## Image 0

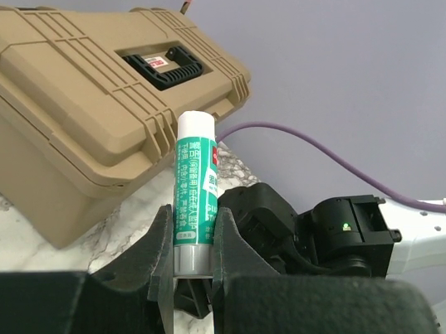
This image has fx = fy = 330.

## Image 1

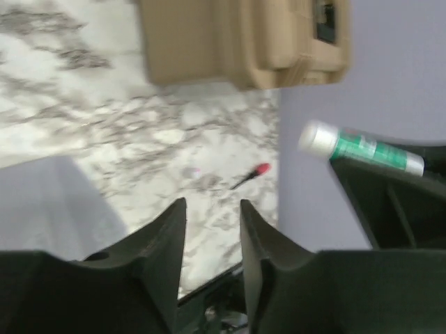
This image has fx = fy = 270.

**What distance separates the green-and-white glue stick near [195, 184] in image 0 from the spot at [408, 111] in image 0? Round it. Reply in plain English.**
The vector from the green-and-white glue stick near [195, 184] in image 0 to the spot at [408, 111] in image 0 has a length of 65 cm.

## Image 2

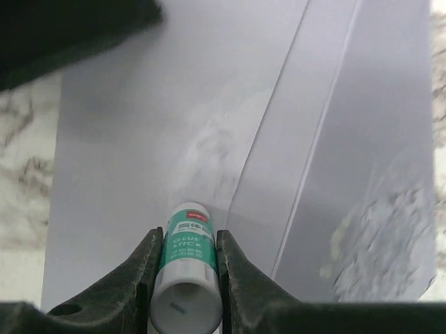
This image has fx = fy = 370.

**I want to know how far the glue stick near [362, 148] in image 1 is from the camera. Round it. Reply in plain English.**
By my estimate, the glue stick near [362, 148] in image 1 is 17 cm from the camera.

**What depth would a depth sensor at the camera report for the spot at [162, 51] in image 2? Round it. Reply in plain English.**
The camera depth at the spot at [162, 51] in image 2 is 15 cm.

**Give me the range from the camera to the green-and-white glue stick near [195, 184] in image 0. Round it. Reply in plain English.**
The range from the camera to the green-and-white glue stick near [195, 184] in image 0 is 13 cm.

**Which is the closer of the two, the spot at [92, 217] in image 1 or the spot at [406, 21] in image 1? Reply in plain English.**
Comparing the spot at [92, 217] in image 1 and the spot at [406, 21] in image 1, the smaller distance from the camera belongs to the spot at [92, 217] in image 1.

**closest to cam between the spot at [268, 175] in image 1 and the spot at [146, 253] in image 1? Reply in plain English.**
Looking at the spot at [268, 175] in image 1 and the spot at [146, 253] in image 1, the camera sits closer to the spot at [146, 253] in image 1.

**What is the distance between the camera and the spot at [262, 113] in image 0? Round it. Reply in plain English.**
From where the picture was taken, the spot at [262, 113] in image 0 is about 81 cm away.

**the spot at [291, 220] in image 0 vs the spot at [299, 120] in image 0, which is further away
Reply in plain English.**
Measured from the camera, the farther of the spot at [291, 220] in image 0 and the spot at [299, 120] in image 0 is the spot at [299, 120] in image 0.

